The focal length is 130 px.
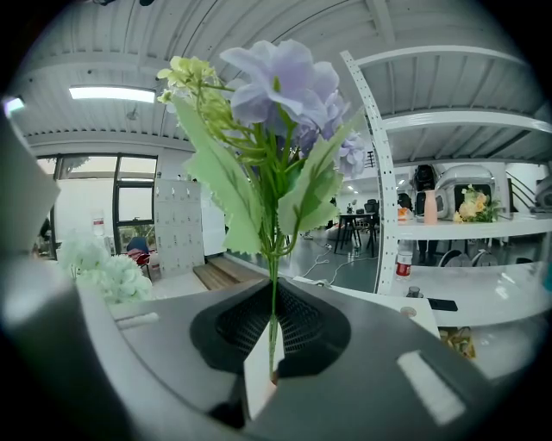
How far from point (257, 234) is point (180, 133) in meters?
3.498

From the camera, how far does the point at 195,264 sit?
2372 millimetres

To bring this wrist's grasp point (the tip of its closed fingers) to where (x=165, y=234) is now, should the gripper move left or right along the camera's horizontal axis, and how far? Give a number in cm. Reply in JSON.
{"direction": "left", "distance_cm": 206.0}

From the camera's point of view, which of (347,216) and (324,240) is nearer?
(347,216)

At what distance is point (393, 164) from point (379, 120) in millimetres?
203

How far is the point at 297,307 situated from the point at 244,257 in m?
2.639

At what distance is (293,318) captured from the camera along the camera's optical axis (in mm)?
78

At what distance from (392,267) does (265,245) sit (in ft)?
1.838

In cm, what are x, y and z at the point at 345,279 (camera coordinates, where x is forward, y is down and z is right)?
(138.1, 77.0, 84.7)

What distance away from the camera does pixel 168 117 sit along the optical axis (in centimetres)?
165.4

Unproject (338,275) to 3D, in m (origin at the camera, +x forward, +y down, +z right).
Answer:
(1.508, 0.766, 0.815)

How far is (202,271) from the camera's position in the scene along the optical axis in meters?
2.148

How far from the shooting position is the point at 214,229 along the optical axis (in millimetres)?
2696

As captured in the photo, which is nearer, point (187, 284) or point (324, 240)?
point (187, 284)

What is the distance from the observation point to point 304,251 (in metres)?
2.606

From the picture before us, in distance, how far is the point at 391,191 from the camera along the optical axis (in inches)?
15.24

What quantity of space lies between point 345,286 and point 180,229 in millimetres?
2843

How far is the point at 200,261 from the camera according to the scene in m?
2.449

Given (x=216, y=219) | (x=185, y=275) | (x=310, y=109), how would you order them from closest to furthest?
(x=310, y=109) → (x=185, y=275) → (x=216, y=219)

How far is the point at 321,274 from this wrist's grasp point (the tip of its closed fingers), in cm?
177.8

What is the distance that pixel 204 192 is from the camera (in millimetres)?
2578

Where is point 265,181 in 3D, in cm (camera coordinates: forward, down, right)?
(9.7, -2.6, -0.8)

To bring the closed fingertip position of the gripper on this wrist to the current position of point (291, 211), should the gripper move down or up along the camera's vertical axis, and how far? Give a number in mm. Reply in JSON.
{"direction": "up", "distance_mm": 56}

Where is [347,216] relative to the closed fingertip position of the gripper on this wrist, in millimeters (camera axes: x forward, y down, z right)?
(2129, -40, 1331)

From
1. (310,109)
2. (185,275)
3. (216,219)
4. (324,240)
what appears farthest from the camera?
(324,240)

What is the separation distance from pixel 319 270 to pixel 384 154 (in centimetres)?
169.8
